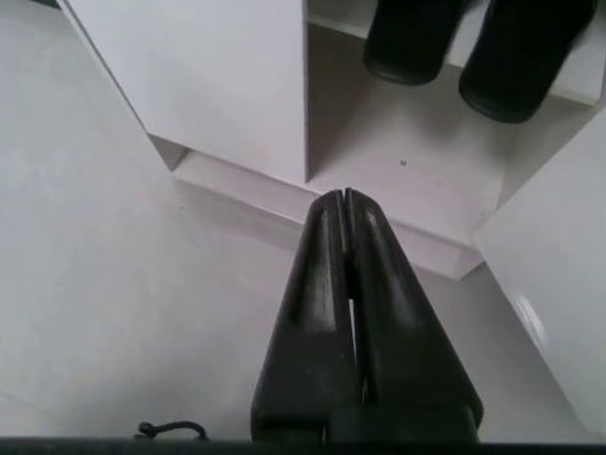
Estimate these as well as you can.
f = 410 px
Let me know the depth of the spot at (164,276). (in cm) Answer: It's 70.0 centimetres away.
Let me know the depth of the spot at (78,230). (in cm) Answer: It's 74.2 centimetres away.
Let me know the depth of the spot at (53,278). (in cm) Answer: It's 70.6 centimetres away.
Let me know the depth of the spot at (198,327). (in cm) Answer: It's 66.4 centimetres away.
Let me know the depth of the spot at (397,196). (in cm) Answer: It's 60.7 centimetres away.
